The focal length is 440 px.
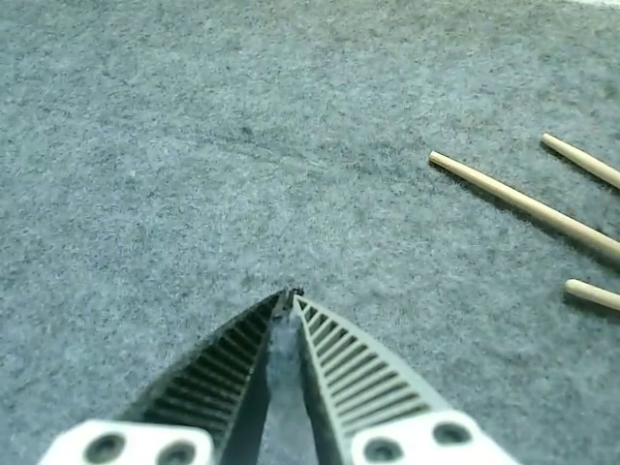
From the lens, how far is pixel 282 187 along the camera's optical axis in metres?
0.203

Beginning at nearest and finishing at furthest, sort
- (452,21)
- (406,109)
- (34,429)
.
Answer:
1. (34,429)
2. (406,109)
3. (452,21)

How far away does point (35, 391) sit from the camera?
0.171 metres

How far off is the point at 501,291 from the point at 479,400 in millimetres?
42

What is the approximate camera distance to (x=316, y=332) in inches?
4.33

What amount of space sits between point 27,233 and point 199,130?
95 millimetres

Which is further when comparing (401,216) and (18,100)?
(18,100)

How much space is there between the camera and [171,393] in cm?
8.7

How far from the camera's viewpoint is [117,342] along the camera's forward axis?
17.7cm

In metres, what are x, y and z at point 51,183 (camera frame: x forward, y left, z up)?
(0.221, 0.130, 0.026)

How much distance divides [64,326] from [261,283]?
3.31 inches

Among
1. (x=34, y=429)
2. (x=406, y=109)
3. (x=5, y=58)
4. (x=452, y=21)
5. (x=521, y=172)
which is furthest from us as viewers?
(x=5, y=58)

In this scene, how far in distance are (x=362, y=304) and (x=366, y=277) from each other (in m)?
0.012

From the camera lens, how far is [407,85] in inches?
8.80

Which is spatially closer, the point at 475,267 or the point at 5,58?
the point at 475,267

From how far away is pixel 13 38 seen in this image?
0.284 m

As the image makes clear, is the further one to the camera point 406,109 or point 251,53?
point 251,53

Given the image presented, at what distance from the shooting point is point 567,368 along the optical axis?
154 mm

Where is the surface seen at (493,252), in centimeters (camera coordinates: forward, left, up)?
(17.6, -7.4, -0.7)

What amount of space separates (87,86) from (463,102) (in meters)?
0.207

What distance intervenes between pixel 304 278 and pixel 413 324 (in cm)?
4.6

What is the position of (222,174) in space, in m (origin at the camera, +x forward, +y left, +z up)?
(0.211, 0.042, 0.029)

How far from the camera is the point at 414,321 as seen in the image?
0.167 metres
